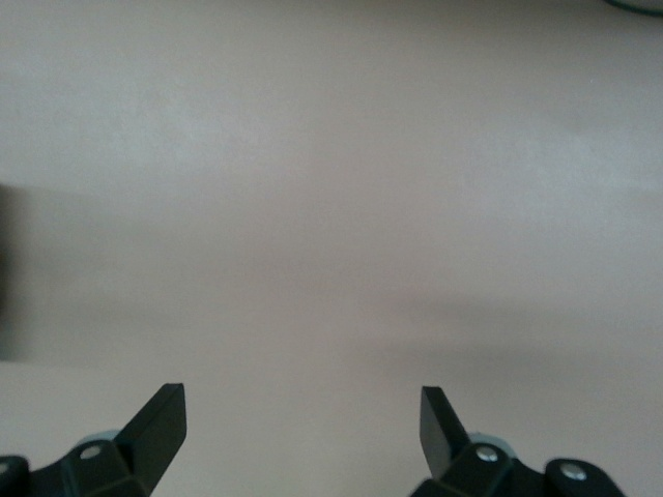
<question>Is the spot at (69, 460) nearer to the point the photo was taken from than the spot at (130, 364)? (yes/no)</question>
<answer>yes</answer>
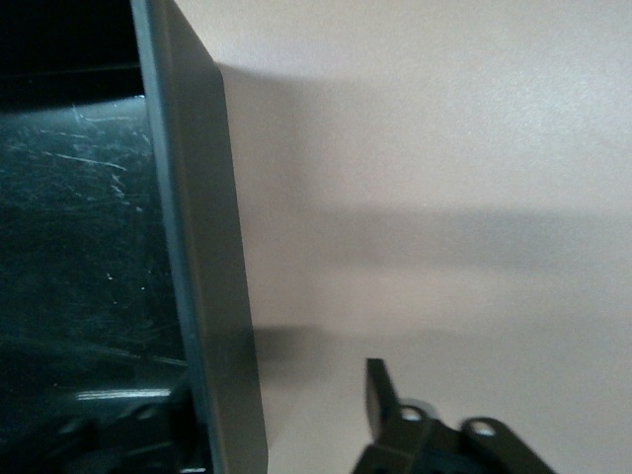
<question>Is the spot at (242, 360) nearer to the point the photo was taken from than the spot at (557, 458)? (yes/no)</question>
<answer>yes</answer>
